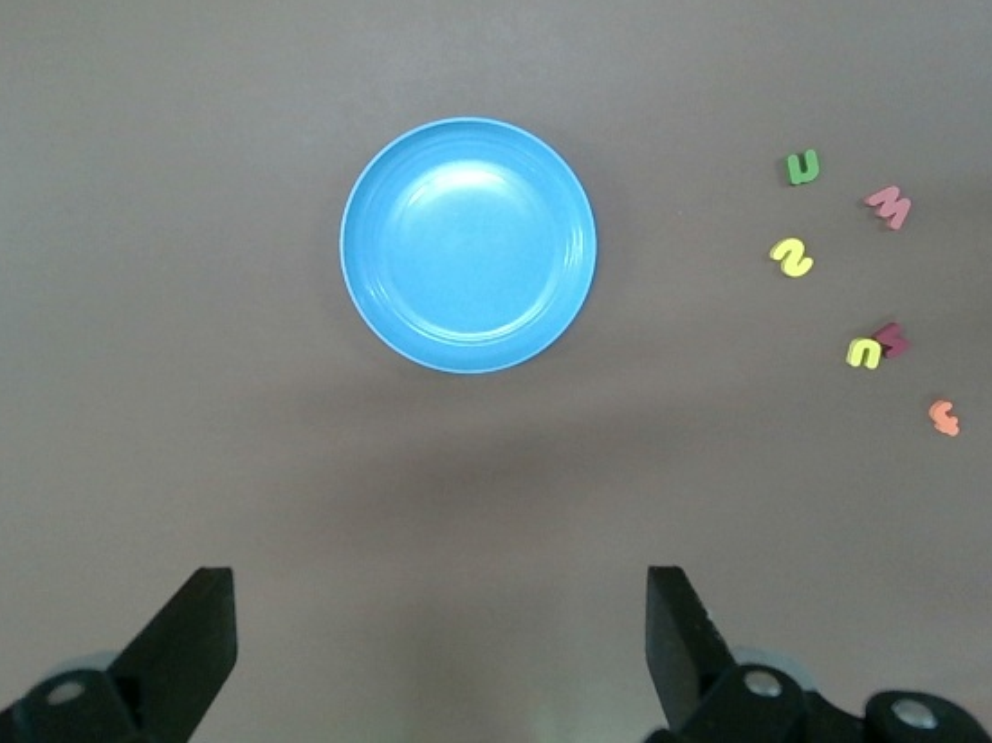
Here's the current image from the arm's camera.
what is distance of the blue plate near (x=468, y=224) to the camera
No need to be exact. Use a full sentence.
The blue plate lies at roughly 55 centimeters from the camera.

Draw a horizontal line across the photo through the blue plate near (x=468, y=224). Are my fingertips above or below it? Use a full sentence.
In the photo, the fingertips are below the blue plate near (x=468, y=224).

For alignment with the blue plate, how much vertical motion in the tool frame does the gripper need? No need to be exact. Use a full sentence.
According to the wrist camera, the blue plate sits relative to the claw's center line at 10 centimeters up.

